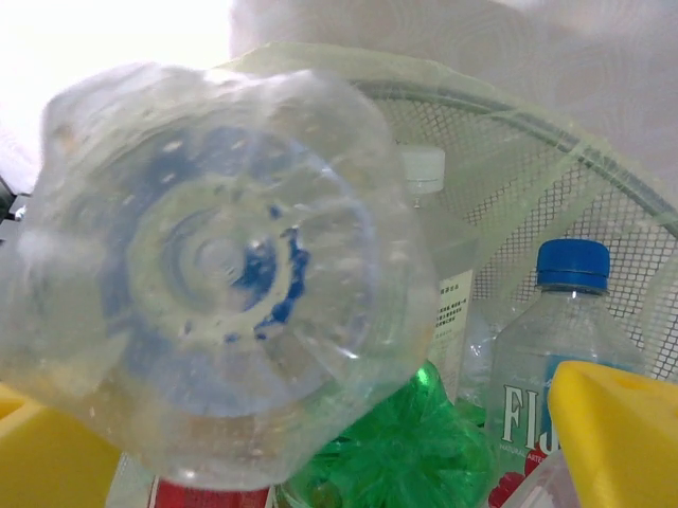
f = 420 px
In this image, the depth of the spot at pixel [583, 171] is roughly 18.9 cm.
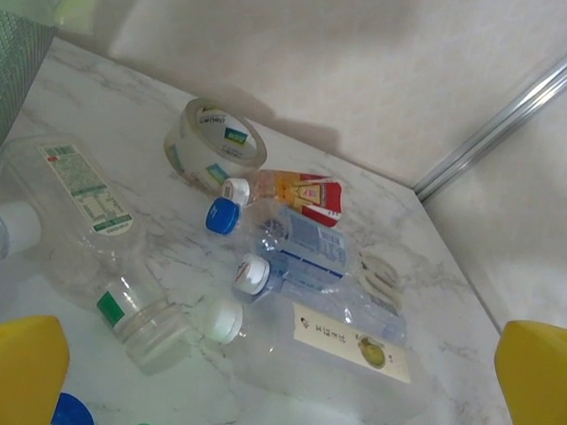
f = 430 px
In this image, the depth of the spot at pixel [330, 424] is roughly 35.3 cm.
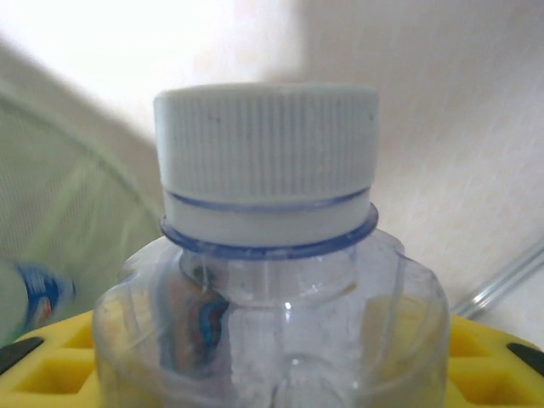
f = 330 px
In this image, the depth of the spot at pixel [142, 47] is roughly 33.9 cm.
